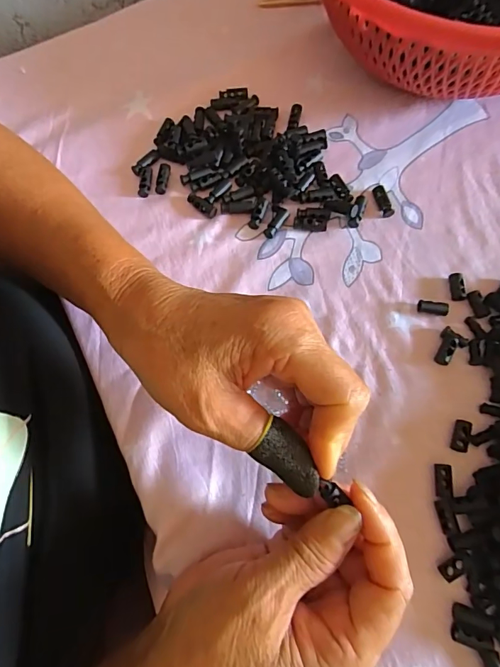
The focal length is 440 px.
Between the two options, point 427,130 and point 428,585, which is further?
point 427,130

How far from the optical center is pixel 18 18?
59.9cm

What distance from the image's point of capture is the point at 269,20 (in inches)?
16.37

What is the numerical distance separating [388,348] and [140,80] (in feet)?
1.033

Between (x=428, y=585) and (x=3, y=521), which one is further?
(x=428, y=585)

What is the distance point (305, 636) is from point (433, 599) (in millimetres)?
98

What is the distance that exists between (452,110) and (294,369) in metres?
0.310

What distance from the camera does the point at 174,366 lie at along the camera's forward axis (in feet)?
0.634

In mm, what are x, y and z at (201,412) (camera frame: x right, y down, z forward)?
(-22, 34, 190)

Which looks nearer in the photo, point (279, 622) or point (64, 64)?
point (279, 622)

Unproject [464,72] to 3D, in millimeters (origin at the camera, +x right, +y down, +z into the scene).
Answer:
(146, -179, 315)

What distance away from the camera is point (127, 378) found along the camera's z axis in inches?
11.52

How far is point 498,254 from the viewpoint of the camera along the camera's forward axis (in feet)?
1.078

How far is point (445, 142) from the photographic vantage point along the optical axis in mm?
364

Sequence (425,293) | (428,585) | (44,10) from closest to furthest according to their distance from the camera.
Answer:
(428,585), (425,293), (44,10)

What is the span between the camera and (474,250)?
1.083 feet

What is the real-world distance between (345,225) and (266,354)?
0.187 m

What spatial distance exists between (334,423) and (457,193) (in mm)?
245

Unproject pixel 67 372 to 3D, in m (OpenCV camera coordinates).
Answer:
(-0.124, 0.027, 0.291)

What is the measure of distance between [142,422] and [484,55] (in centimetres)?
32.4

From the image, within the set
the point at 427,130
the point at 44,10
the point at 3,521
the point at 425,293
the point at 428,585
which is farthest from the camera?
the point at 44,10

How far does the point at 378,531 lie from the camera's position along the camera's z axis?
0.197 metres

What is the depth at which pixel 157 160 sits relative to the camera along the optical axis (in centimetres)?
35.3
